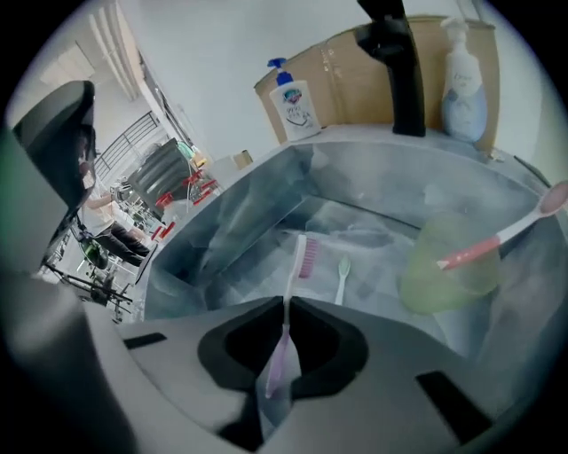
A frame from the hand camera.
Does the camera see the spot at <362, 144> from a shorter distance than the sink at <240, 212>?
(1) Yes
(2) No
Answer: (1)
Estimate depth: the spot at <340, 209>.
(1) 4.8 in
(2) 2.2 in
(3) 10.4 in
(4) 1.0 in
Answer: (3)
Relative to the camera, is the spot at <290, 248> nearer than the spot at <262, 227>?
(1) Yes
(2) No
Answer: (1)
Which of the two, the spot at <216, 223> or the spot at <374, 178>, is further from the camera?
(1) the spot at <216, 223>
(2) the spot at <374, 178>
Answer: (1)
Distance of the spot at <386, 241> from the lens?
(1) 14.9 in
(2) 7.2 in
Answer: (2)
